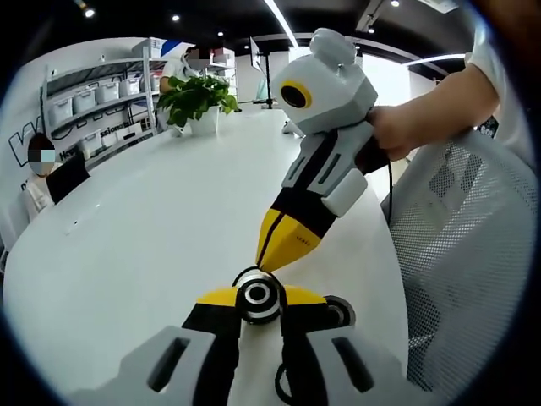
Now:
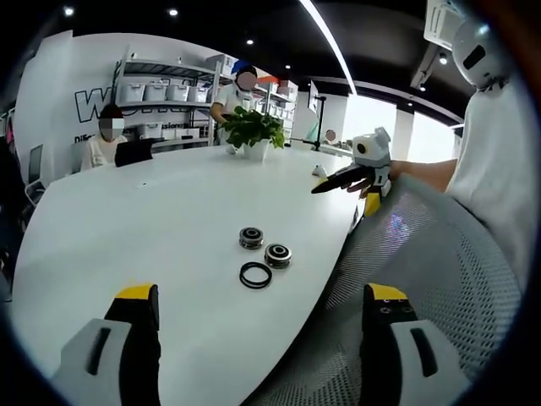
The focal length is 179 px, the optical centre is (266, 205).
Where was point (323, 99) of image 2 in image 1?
[266, 54]
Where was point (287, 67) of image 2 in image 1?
[220, 34]
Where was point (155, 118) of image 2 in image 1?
[91, 129]
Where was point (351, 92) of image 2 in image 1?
[292, 46]
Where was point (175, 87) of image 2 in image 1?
[103, 87]
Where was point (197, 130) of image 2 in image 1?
[138, 125]
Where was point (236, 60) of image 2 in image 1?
[164, 41]
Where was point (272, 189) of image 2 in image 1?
[245, 168]
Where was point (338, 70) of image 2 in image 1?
[276, 26]
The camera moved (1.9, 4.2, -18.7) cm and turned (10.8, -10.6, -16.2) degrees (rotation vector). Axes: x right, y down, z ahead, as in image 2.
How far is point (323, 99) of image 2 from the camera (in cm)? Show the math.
In image 1: (266, 54)
Lens distortion: too large to triangulate
Depth by eye: about 191.9 cm
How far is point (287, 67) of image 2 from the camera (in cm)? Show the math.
In image 1: (220, 34)
Lens distortion: too large to triangulate
Depth by eye: about 376.4 cm
